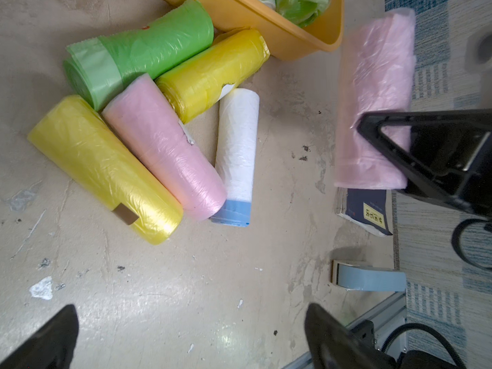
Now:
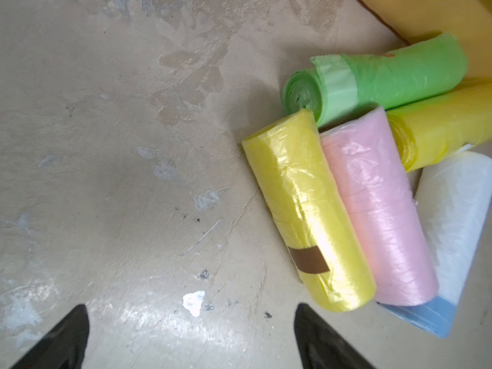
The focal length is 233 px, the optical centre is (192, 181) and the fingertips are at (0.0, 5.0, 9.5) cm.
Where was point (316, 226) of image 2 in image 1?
[116, 187]
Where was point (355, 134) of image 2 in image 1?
[126, 104]
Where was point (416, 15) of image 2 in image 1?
out of view
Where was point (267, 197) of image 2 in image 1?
[74, 177]
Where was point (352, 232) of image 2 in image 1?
[152, 180]
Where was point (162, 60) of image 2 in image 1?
out of view
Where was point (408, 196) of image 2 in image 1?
[184, 138]
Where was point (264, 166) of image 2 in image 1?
[56, 153]
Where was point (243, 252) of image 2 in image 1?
[79, 230]
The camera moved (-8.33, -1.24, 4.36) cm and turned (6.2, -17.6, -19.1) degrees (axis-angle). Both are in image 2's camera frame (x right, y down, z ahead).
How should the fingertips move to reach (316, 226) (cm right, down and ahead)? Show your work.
In image 1: (116, 187)
Lens distortion: small
Corrected for the turn = (116, 187) rotated by (-6.2, 17.6, 19.1) degrees = (187, 199)
Shift in x = 187 − 316 = -129 px
Pixels from centre = 187 − 192 = -5 px
Depth = (focal length × move right − pixels from centre × move ahead) / shift = (233 × (-8.33) − (-5) × 4.36) / (-129) = (-1940.89 − (-21.8)) / (-129) = -1919.09 / (-129) = 14.9 cm
Right of the camera ≈ 7.9 cm
Down from the camera ≈ 2.7 cm
From the fingertips = (right, down, depth) − fingertips = (7.9, 2.7, 14.9) − (0.0, 5.0, 9.5) = (7.9, -2.3, 5.4) cm
Would the fingertips close on that exact spot? no
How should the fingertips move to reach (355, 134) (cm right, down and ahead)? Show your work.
In image 1: (126, 104)
Lens distortion: small
Corrected for the turn = (126, 104) rotated by (-6.2, 17.6, 19.1) degrees = (222, 127)
Shift in x = 222 − 355 = -133 px
Pixels from centre = 222 − 192 = 30 px
Depth = (focal length × move right − pixels from centre × move ahead) / shift = (233 × (-8.33) − 30 × 4.36) / (-133) = (-1940.89 − 130.8) / (-133) = -2071.69 / (-133) = 15.6 cm
Right of the camera ≈ 11.0 cm
Down from the camera ≈ -2.9 cm
From the fingertips = (right, down, depth) − fingertips = (11.0, -2.9, 15.6) − (0.0, 5.0, 9.5) = (11.0, -7.9, 6.1) cm
Would the fingertips close on that exact spot? no
